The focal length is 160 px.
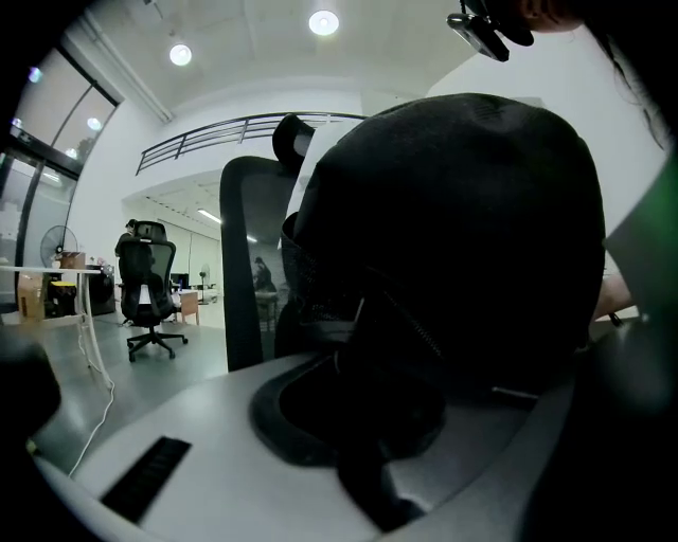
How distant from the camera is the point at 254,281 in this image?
19.7cm

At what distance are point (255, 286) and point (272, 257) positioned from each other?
48mm

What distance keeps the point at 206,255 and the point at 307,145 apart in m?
6.456

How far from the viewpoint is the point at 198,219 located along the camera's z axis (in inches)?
154.08

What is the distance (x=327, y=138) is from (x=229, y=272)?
0.949 ft

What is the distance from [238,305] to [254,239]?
0.320 feet

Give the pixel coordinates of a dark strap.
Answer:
(371, 465)

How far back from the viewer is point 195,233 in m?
4.180

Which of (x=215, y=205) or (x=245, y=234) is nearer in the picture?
(x=245, y=234)

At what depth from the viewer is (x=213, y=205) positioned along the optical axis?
3219 millimetres

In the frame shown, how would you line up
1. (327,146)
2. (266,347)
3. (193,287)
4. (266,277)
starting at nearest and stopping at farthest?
(266,347) < (266,277) < (327,146) < (193,287)

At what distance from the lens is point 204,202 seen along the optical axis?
3010 millimetres

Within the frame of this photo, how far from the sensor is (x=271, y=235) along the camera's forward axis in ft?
0.755

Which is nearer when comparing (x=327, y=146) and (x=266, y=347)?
(x=266, y=347)

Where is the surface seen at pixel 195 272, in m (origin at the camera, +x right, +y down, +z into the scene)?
(-4.842, 0.073, 4.233)

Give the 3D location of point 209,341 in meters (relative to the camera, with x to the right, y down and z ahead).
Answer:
(-1.523, 0.822, 1.447)

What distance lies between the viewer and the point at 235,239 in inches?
8.03

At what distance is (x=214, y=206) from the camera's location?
10.782 ft

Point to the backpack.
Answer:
[455,233]
